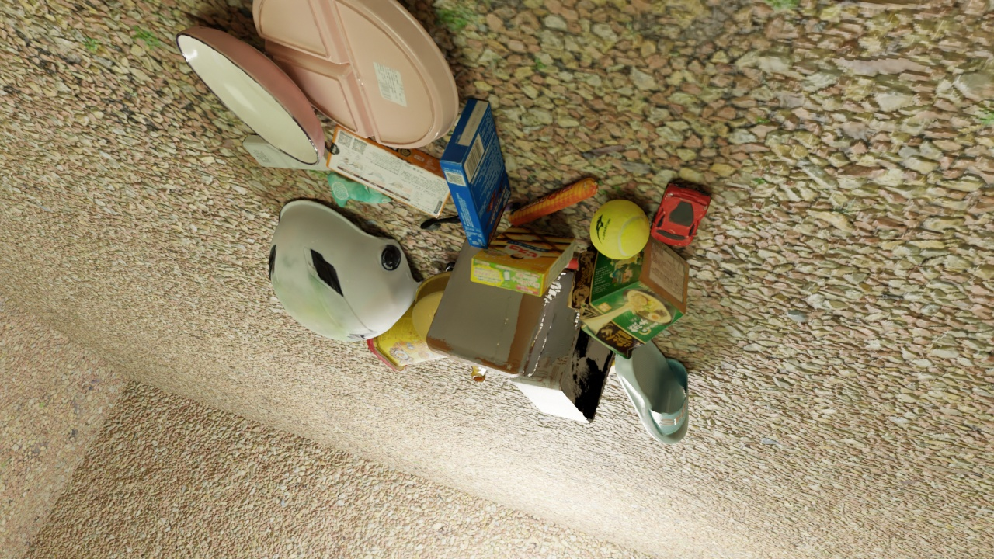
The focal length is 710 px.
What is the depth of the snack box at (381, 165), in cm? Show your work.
Edges: (332, 140), (449, 193)
Physical size across the view ≈ 15.5 cm
Size in pixels = √((449 − 332)² + (193 − 140)²) = 128 px
Distance from the camera = focal length × physical size / size in pixels = 710 × 15.5 / 128 = 86.0 cm
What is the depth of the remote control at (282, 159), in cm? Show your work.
Edges: (241, 143), (328, 170)
Physical size across the view ≈ 11.9 cm
Size in pixels = √((328 − 241)² + (170 − 143)²) = 91 px
Distance from the camera = focal length × physical size / size in pixels = 710 × 11.9 / 91 = 92.8 cm
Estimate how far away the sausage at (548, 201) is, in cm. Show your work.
Edges: (509, 220), (597, 183)
Physical size across the view ≈ 11.1 cm
Size in pixels = √((597 − 509)² + (220 − 183)²) = 95 px
Distance from the camera = focal length × physical size / size in pixels = 710 × 11.1 / 95 = 83.0 cm
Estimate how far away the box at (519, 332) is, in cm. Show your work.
Edges: (440, 299), (613, 362)
Physical size across the view ≈ 24.4 cm
Size in pixels = √((613 − 440)² + (362 − 299)²) = 184 px
Distance from the camera = focal length × physical size / size in pixels = 710 × 24.4 / 184 = 94.2 cm
